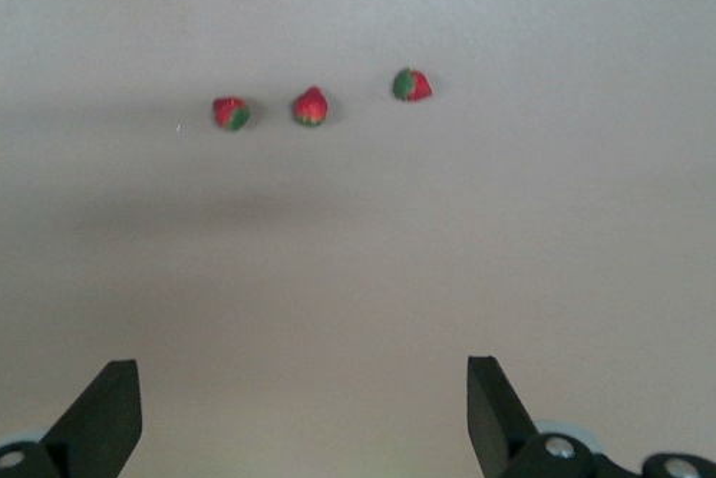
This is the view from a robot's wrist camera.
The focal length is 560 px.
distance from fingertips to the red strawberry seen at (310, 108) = 38.8 cm
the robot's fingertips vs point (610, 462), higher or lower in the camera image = higher
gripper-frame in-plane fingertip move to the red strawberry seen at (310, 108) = 1.5 cm left, 7.0 cm up
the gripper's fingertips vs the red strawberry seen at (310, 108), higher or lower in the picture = lower
